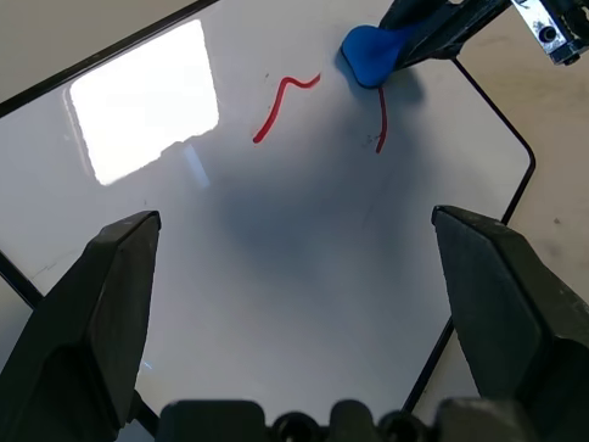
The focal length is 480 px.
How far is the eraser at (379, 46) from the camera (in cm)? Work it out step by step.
Actual size: about 3.1 cm
Opposite edges: (352, 30), (397, 58)
Size in pixels = sqrt((397 - 352)^2 + (58 - 30)^2) = 53 px
Depth = focal length * actual size / size in pixels = 480 * 3.1 / 53 = 28.1 cm
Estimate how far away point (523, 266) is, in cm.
8.8
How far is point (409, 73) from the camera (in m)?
0.298
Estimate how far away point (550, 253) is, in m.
0.268
